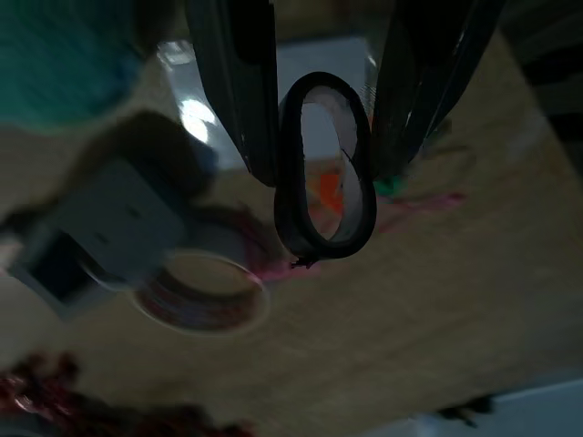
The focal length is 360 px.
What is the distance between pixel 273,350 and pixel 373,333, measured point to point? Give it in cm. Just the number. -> 9.8
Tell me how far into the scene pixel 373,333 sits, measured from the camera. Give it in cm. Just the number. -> 34.9
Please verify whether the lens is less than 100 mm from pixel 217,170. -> nope
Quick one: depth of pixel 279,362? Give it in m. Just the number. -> 0.376
